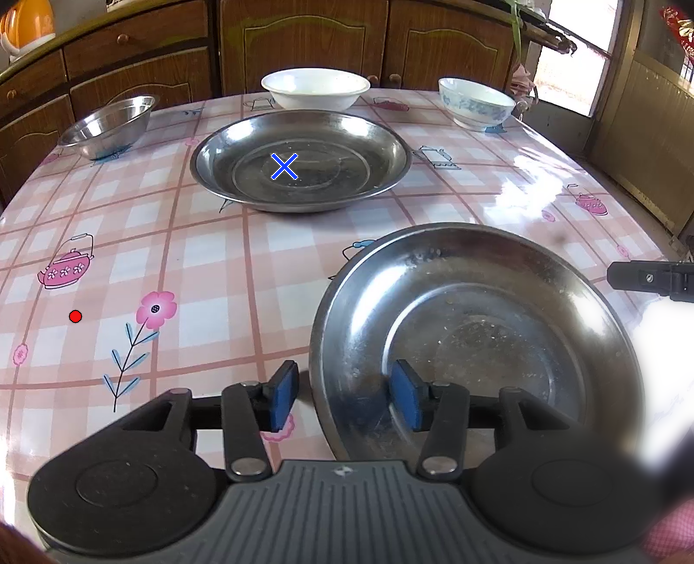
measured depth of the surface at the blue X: 30.6 centimeters
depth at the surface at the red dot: 18.1 centimeters
